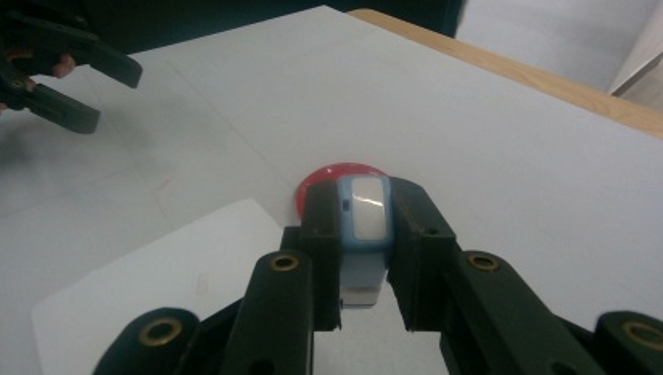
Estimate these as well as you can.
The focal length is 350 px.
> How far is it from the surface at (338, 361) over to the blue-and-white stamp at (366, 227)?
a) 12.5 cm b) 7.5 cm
a)
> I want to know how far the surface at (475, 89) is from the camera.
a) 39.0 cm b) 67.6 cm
a)
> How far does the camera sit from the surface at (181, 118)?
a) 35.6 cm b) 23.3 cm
a)
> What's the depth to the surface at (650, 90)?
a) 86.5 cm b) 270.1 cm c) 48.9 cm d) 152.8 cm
d)
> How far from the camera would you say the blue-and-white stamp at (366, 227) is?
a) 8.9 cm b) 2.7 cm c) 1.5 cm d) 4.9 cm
a)
